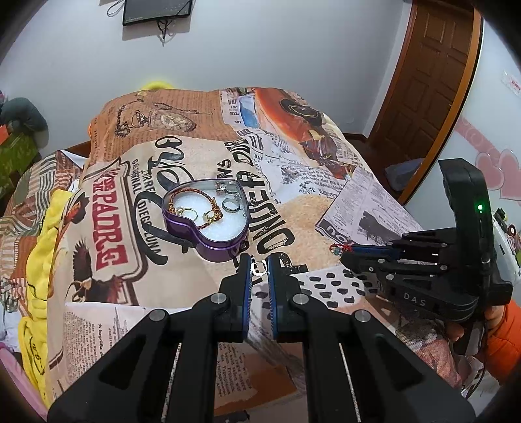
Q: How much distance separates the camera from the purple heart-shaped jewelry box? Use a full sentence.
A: The image puts the purple heart-shaped jewelry box at a depth of 19.4 cm.
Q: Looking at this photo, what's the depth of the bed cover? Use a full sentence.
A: The camera sees the bed cover at a depth of 34.3 cm.
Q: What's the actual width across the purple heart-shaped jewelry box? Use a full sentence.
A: From the image, the width of the purple heart-shaped jewelry box is estimated at 9.6 cm.
